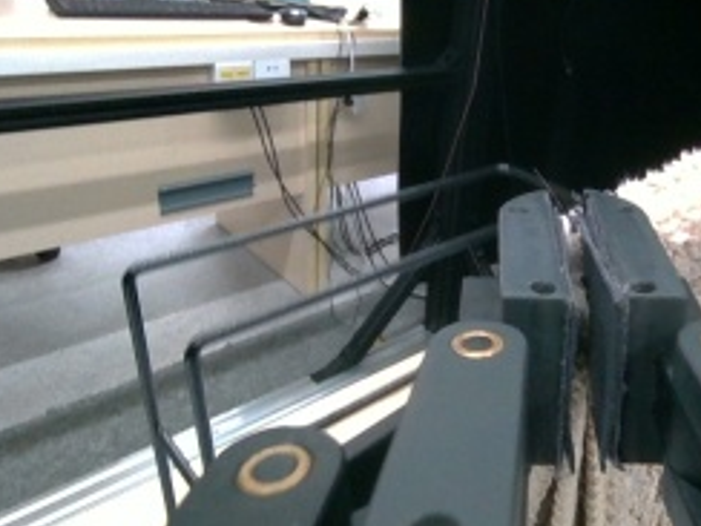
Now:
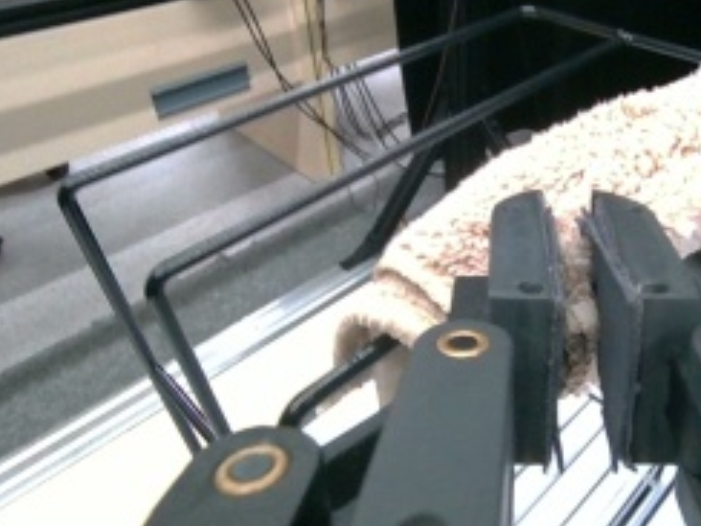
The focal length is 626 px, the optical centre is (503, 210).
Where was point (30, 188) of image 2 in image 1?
[16, 267]
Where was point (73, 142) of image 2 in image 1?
[73, 227]
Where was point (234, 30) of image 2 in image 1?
[248, 141]
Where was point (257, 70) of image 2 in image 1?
[262, 179]
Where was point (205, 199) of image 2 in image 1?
[187, 297]
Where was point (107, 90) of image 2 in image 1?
[118, 183]
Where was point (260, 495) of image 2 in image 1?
on the gripper
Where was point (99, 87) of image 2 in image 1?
[110, 180]
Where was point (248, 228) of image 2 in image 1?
[259, 320]
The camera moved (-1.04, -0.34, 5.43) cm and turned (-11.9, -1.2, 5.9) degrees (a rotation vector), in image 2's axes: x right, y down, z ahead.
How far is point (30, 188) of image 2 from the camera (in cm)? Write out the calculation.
Same point in image 1: (16, 267)
Lens distortion: small
Without the rotation = (16, 267) rotated by (11.9, 1.2, -5.9) degrees = (41, 185)
Shift in x = 41 - 30 = 11 px
Pixels from centre = 41 - 503 = -462 px
Depth = (focal length * move right - pixels from centre * move ahead) / shift = (626 * (-1.04) - (-462) * 5.43) / 11 = (-651.04 - (-2508.66)) / 11 = 1857.62 / 11 = 168.9 cm
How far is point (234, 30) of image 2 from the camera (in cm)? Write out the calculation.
Same point in image 1: (248, 141)
Lens distortion: small
Without the rotation = (248, 141) rotated by (11.9, 1.2, -5.9) degrees = (240, 33)
Shift in x = 240 - 234 = 6 px, too small to triangulate
Depth ~ 135.1 cm
